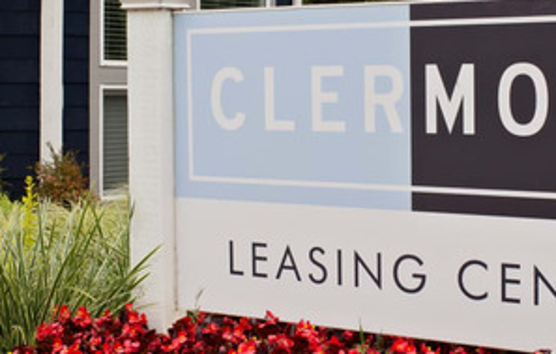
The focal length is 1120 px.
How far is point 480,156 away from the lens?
3100 mm

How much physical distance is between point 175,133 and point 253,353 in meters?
0.79

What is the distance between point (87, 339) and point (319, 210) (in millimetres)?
824

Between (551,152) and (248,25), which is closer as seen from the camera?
(551,152)

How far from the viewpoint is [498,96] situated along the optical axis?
3.06 metres

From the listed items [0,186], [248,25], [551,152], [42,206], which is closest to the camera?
[551,152]

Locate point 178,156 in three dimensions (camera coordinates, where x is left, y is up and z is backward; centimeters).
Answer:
(32, 7, -369)

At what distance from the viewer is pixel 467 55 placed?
310 centimetres

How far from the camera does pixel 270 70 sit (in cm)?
348

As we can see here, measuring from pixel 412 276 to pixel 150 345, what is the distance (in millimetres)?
854

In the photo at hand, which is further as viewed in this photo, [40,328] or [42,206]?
[42,206]

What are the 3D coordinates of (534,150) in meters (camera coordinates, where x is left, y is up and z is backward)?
(-0.69, 0.07, -3.01)

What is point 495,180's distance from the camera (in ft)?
10.1

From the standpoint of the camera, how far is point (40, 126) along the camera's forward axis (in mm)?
8659

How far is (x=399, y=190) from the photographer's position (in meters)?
3.24

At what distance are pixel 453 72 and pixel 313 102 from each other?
0.47m

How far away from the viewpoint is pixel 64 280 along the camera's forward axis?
12.6ft

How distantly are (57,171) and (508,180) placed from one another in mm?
5703

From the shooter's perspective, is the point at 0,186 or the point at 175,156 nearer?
the point at 175,156

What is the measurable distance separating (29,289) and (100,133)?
17.0 ft

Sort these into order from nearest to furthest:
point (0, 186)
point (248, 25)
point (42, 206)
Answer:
point (248, 25)
point (42, 206)
point (0, 186)

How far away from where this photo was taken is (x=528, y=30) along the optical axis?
3.01 metres

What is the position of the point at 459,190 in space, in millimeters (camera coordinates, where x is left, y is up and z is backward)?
(-510, -37, -3140)
